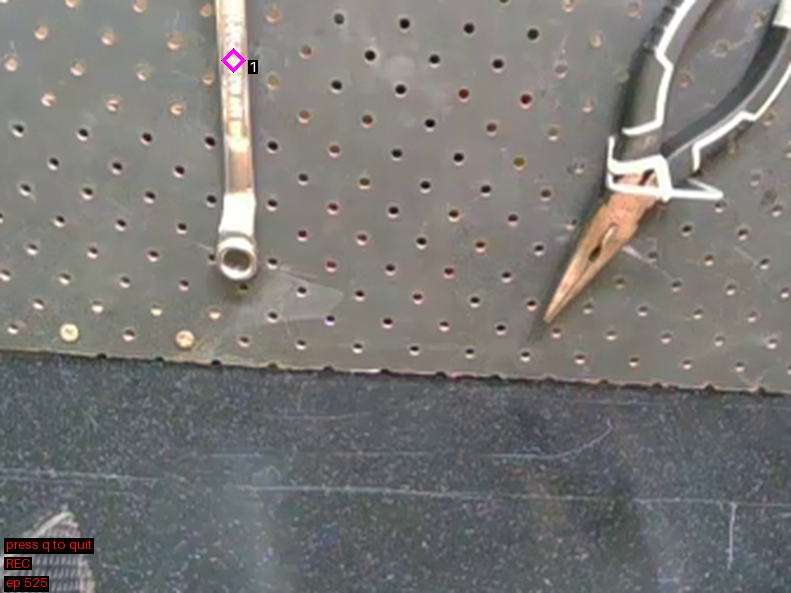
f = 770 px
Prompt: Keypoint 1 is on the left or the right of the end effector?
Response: Left

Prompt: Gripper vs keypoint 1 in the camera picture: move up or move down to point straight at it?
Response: Up

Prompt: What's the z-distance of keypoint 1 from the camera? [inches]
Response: Roughly 11.8 inches

